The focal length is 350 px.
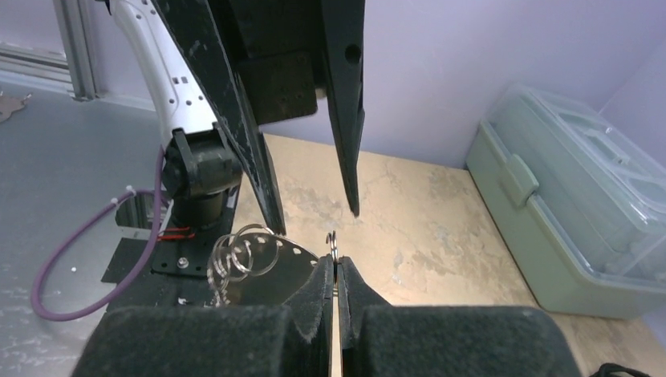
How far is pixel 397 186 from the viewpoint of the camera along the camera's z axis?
27.37 inches

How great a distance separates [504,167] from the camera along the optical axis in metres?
0.65

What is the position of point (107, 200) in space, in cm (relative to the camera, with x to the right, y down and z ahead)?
(-31.3, 1.7, 48.7)

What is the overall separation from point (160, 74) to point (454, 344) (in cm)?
44.6

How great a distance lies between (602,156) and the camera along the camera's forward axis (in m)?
0.53

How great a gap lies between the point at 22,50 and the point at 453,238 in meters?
0.90

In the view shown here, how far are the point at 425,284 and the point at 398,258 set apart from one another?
5.7 cm

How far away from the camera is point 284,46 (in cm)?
17.6

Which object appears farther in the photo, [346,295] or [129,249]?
[129,249]

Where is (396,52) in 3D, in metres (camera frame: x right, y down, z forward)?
(0.122, -0.259, 0.662)

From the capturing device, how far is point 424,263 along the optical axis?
55.7 cm

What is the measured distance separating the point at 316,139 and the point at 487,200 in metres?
0.38

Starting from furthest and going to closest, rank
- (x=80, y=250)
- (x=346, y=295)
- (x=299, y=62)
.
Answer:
(x=80, y=250) → (x=299, y=62) → (x=346, y=295)

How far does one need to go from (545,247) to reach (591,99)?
426mm

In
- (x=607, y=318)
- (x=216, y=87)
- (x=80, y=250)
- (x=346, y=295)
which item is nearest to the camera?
(x=346, y=295)

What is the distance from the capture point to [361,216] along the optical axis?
23.77 inches

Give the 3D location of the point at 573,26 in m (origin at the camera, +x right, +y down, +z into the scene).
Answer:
(0.455, -0.306, 0.643)

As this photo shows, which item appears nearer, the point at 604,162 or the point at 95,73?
the point at 604,162

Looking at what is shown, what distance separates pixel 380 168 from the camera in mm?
727

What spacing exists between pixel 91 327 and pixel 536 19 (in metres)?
0.82

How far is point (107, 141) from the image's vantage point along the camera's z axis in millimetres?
575

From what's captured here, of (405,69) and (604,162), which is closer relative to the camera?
(604,162)

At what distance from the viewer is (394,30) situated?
637 mm
